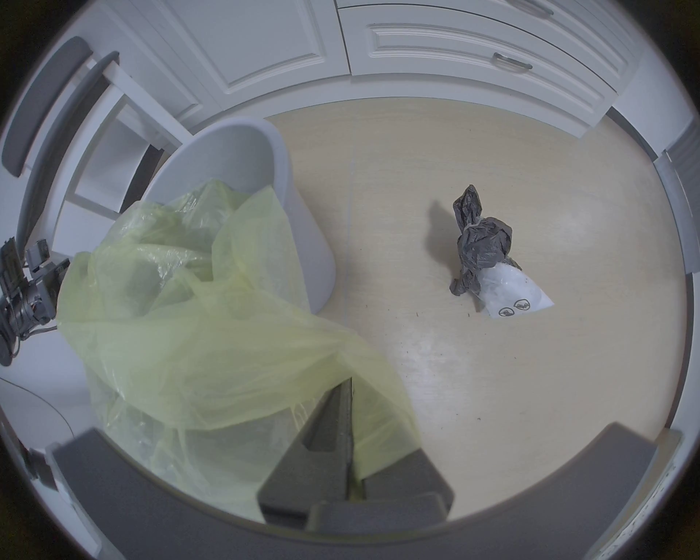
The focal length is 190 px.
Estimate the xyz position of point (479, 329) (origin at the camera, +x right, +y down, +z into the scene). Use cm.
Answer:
(22.0, 8.2, 27.8)

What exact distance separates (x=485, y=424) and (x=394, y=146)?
0.59m

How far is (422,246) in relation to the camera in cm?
31.8

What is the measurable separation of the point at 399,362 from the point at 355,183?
34.7 centimetres

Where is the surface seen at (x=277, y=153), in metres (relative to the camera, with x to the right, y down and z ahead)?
(-0.048, -0.084, 0.106)

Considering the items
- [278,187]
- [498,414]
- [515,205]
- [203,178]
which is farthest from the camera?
[515,205]

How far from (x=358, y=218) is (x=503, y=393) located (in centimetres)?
42.3

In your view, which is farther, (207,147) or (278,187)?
(207,147)

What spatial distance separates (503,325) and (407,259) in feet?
0.69

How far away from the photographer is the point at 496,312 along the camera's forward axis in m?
0.24

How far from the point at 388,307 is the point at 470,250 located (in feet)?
0.52

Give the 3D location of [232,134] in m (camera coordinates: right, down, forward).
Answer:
(-0.116, -0.144, 0.138)

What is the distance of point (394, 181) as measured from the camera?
347mm

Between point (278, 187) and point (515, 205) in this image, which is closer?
point (278, 187)

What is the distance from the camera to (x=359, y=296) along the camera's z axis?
12.73 inches

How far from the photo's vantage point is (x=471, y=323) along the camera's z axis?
0.28m

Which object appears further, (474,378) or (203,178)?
(474,378)

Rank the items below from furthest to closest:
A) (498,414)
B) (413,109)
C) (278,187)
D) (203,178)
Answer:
1. (413,109)
2. (498,414)
3. (203,178)
4. (278,187)

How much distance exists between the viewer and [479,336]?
0.28 metres

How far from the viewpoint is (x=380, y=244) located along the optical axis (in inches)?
13.06

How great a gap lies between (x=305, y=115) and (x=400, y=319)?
0.59 meters

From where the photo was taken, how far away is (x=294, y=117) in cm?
43.3

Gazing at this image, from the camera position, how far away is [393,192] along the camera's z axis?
34.4cm
